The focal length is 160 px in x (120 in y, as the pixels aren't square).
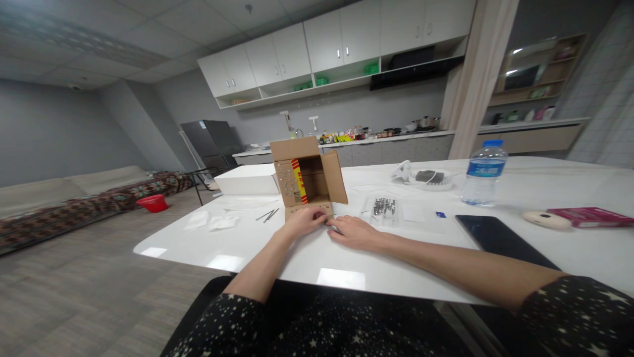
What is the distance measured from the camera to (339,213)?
1.630 feet

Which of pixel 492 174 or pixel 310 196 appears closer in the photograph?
pixel 492 174

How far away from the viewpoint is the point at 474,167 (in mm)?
411

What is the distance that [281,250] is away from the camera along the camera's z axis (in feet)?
1.056

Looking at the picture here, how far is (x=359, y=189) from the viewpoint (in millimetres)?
658

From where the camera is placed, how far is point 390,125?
2.363 m

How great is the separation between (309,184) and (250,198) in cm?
33.9

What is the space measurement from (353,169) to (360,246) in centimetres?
64.0

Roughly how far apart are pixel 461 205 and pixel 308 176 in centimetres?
50.1

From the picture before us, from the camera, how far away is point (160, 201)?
2615 millimetres

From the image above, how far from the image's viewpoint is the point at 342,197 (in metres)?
0.432

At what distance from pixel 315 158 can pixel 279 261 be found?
0.459 m

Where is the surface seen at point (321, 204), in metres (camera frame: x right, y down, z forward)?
(0.017, 0.102, 0.498)

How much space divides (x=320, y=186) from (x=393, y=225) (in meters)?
0.314

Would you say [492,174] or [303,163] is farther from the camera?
[303,163]

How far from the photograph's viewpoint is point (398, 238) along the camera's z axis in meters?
0.305

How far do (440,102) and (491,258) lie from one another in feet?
9.078

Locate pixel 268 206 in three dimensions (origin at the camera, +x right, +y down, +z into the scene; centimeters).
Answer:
(-19.3, 13.6, 62.9)

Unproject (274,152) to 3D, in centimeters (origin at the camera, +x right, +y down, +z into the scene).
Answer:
(-13.2, -11.9, 48.6)

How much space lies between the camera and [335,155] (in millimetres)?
410
